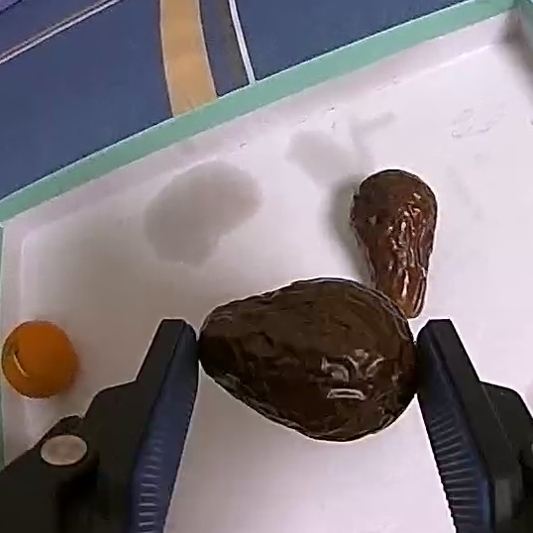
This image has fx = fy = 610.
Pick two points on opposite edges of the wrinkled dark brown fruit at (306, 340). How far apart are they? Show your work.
Actual span ≈ 3.1 cm
Edges: (306, 280), (306, 435)
Span in the image = 435 - 280 = 155 px
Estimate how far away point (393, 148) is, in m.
0.263
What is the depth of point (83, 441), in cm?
7.7
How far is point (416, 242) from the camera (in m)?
0.213
